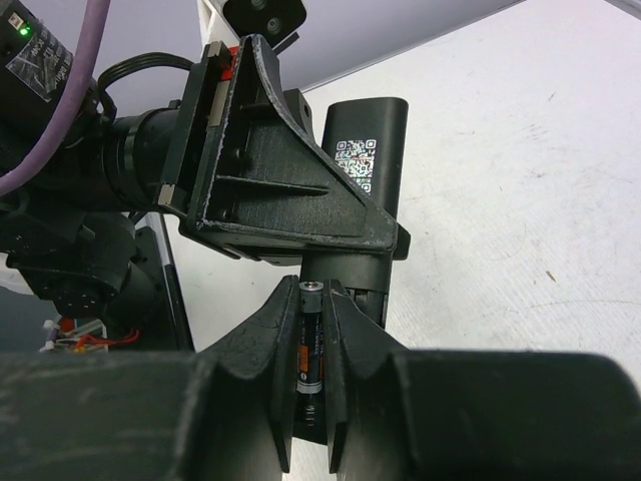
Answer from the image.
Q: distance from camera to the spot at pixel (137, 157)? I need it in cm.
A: About 20.5cm from the camera.
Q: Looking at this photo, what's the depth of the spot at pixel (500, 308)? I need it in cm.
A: 36.6cm from the camera.
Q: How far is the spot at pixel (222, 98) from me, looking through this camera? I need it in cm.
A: Maybe 18.4cm.
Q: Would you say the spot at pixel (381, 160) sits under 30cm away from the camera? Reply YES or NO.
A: YES
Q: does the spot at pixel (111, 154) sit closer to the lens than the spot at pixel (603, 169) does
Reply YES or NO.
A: YES
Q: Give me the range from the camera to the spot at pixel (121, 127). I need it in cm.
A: It's about 21.3cm away.
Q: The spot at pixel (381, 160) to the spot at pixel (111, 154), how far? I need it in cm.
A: I get 14.4cm.
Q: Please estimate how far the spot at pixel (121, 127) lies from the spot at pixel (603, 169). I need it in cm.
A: Estimated: 47.0cm.
